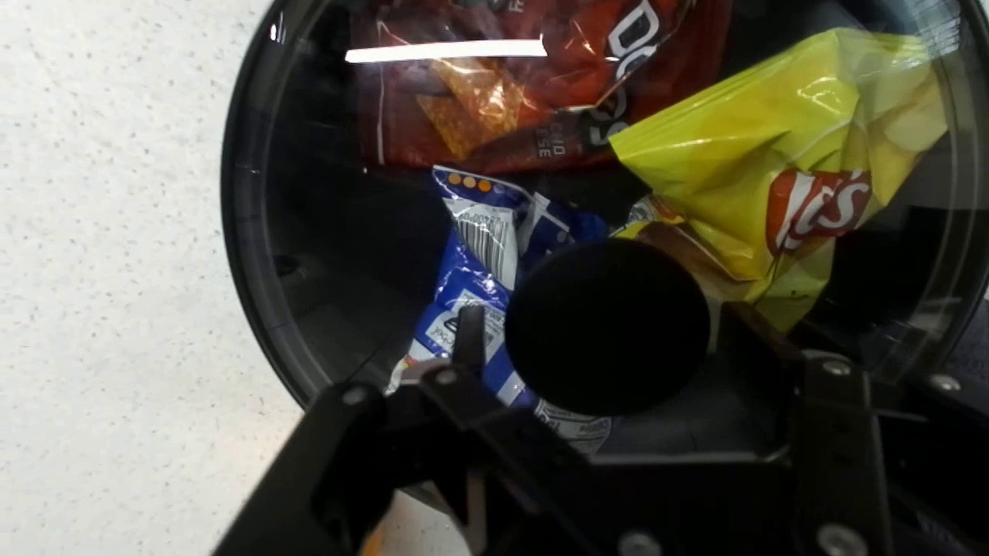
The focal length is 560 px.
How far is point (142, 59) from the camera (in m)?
0.26
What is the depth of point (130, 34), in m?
0.26
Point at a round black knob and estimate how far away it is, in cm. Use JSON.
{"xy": [606, 328], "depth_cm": 14.9}
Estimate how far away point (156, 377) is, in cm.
32.3
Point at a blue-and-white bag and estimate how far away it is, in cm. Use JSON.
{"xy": [483, 286], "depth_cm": 24.1}
